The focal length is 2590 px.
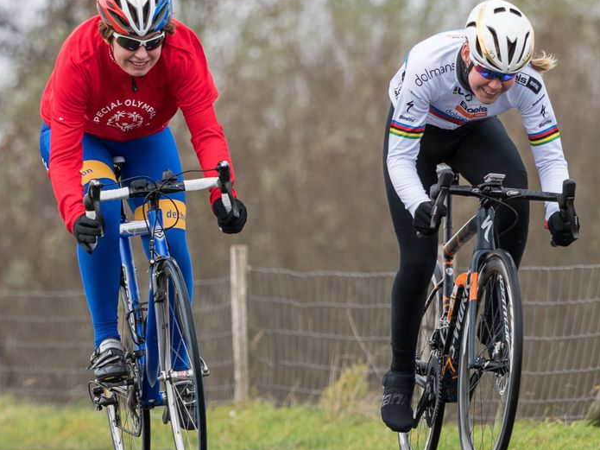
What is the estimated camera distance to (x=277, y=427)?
70.4ft

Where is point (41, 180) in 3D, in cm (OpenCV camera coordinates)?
(-462, -79, 4630)

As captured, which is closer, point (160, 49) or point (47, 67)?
point (160, 49)

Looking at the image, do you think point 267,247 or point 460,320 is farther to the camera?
point 267,247

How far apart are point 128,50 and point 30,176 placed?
34787 mm

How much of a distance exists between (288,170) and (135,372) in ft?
107

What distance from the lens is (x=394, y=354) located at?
41.9 feet

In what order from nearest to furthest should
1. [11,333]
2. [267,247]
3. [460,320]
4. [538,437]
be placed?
1. [460,320]
2. [538,437]
3. [11,333]
4. [267,247]

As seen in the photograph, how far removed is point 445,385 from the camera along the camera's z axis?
12012mm

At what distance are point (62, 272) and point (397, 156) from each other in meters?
34.1

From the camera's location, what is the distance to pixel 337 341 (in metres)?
22.3

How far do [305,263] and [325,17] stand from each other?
5244 mm

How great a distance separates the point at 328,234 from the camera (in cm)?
4415

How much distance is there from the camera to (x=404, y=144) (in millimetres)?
11914

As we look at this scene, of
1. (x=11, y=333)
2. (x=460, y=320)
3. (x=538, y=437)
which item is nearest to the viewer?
(x=460, y=320)

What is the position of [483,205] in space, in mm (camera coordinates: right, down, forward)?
(811, -88, 11459)

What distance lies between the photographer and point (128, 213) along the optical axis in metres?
16.3

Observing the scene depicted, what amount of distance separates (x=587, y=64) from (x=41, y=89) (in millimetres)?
9772

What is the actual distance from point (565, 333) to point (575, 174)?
20279mm

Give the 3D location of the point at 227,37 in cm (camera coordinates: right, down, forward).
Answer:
(-127, -329, 4542)

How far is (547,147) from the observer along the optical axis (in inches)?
474

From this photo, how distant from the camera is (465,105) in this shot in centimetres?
1209

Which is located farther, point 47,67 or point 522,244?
point 47,67
